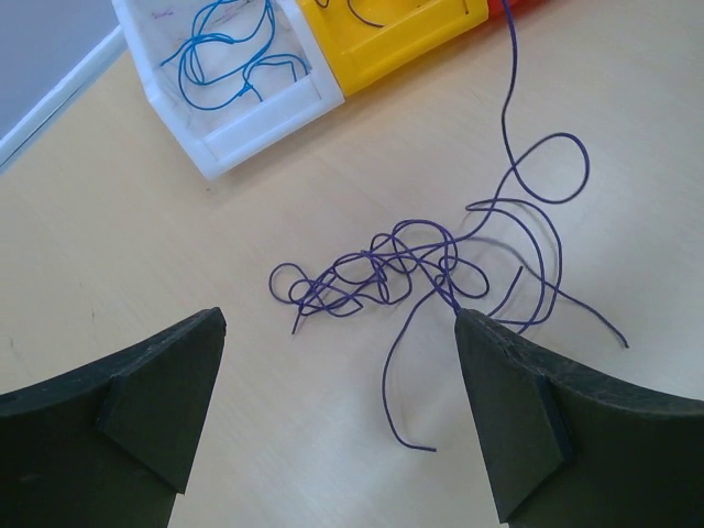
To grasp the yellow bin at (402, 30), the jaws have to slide right.
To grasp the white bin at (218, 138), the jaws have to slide left.
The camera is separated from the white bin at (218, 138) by 31 cm.
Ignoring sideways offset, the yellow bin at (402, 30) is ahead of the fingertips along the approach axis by 24 cm.
